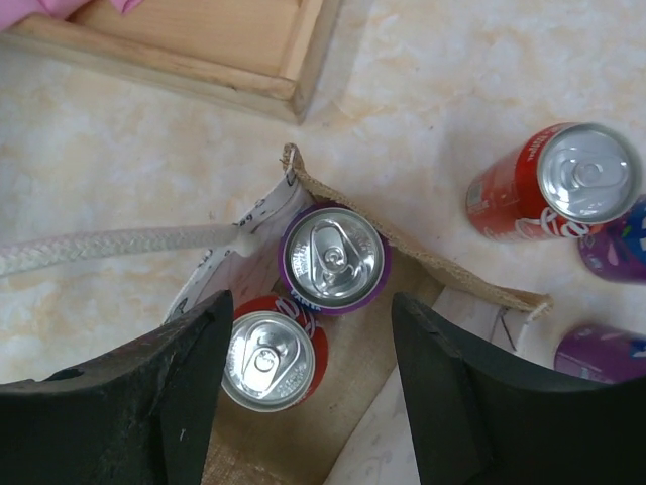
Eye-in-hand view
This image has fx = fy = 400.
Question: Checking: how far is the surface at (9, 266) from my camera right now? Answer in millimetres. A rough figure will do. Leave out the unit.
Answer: 120

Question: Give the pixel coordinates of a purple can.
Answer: (333, 259)

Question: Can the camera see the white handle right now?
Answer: yes

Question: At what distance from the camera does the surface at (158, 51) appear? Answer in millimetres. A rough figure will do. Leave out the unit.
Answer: 287

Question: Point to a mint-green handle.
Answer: mint-green handle not visible

